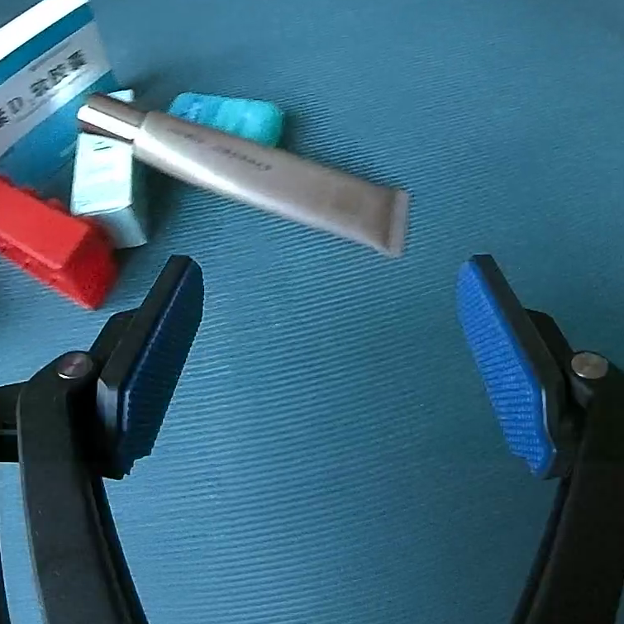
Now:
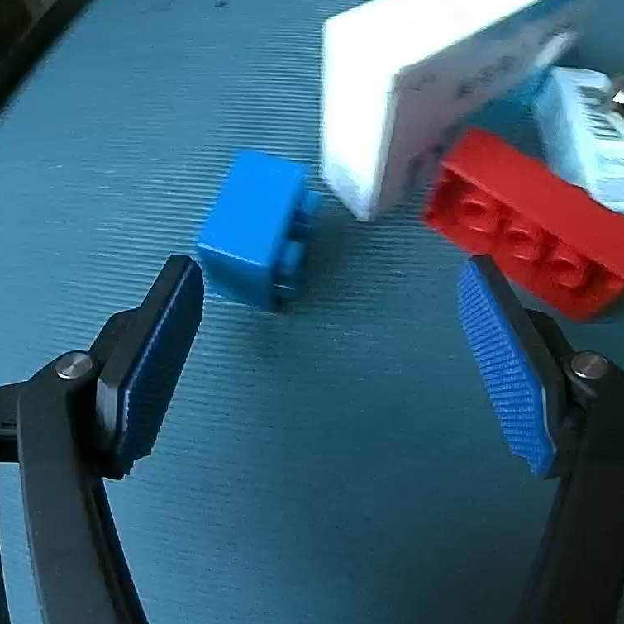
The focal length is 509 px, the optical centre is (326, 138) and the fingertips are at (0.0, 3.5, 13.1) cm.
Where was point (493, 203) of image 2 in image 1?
out of view
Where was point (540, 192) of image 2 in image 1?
[17, 214]
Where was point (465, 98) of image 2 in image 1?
out of view
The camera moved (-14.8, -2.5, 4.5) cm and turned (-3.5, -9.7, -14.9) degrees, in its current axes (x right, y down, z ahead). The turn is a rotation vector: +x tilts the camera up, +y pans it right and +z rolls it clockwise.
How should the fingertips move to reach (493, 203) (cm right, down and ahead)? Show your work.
Same point in image 1: out of view, so can't triangulate
Depth by eye: about 13.9 cm
Right of the camera: about 4.8 cm
Down from the camera: about 1.9 cm
From the fingertips = (right, down, depth) - fingertips = (4.8, 1.9, 13.9) - (0.0, 3.5, 13.1) = (4.8, -1.6, 0.8) cm
Is that point where the fingertips would close? maybe
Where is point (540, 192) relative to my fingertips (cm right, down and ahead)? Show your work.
Same point in image 1: (17, 214)
Lens distortion: too large to triangulate
Depth by eye: about 13.2 cm
Right of the camera: about 5.9 cm
Down from the camera: about 1.5 cm
From the fingertips = (right, down, depth) - fingertips = (5.9, 1.5, 13.2) - (0.0, 3.5, 13.1) = (5.9, -2.0, 0.1) cm
Is that point where the fingertips would close? no
